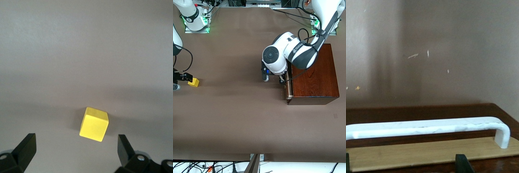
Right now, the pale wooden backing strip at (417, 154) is 18 mm from the gripper tips.
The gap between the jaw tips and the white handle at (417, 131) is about 33 mm.
